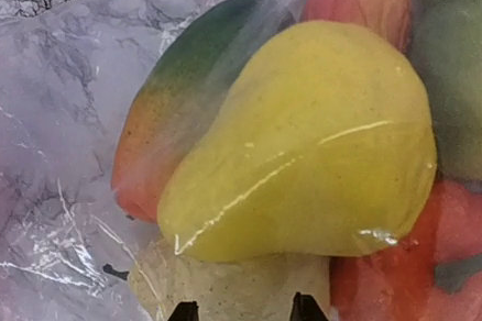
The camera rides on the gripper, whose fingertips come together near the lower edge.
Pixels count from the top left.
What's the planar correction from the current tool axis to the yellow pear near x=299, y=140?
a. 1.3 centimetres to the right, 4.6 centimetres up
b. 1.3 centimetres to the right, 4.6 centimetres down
a. 1.3 centimetres to the right, 4.6 centimetres up

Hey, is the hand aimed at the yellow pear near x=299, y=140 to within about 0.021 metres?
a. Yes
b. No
b. No

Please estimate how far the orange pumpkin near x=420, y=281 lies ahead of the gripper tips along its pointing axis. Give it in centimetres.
1.2 centimetres.

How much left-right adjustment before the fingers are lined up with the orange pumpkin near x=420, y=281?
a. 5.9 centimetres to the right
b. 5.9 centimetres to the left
a. 5.9 centimetres to the right

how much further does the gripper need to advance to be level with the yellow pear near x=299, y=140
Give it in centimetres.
1.5 centimetres.

